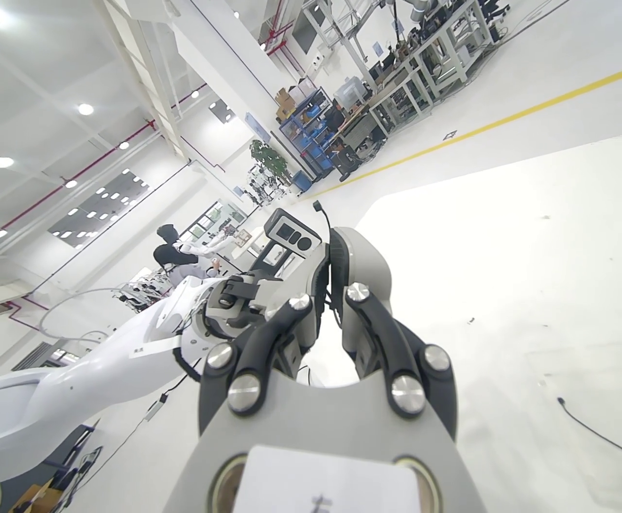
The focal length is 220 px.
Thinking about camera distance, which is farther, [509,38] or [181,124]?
[181,124]

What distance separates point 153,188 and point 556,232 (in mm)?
7829

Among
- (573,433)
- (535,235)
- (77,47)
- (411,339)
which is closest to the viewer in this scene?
(411,339)

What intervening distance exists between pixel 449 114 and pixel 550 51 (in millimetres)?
999

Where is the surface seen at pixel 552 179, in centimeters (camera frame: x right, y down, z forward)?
(38.7, -10.6, 37.6)

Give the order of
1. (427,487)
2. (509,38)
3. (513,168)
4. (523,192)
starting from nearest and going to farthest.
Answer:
1. (427,487)
2. (523,192)
3. (513,168)
4. (509,38)

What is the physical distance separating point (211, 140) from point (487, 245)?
738.9 centimetres

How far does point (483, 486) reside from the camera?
0.202m

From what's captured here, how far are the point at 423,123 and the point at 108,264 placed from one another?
302.51 inches

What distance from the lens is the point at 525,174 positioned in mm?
423

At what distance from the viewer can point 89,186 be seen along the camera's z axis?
5.333 metres

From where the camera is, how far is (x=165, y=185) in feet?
19.802

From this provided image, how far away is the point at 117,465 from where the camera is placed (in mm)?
2217

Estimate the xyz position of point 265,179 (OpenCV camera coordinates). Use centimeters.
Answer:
(-175.7, -164.8, 588.6)

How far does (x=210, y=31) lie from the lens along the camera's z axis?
3625mm

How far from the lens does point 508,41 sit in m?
3.158

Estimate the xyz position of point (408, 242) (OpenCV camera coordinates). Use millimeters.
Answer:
(191, 6, 525)

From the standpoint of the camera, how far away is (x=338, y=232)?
0.380 ft

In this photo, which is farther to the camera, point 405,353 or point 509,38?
point 509,38

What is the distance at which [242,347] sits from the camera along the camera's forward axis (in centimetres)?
7.5

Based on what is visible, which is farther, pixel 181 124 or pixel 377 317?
pixel 181 124

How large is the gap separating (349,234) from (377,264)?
22 mm

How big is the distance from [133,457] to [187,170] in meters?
6.212
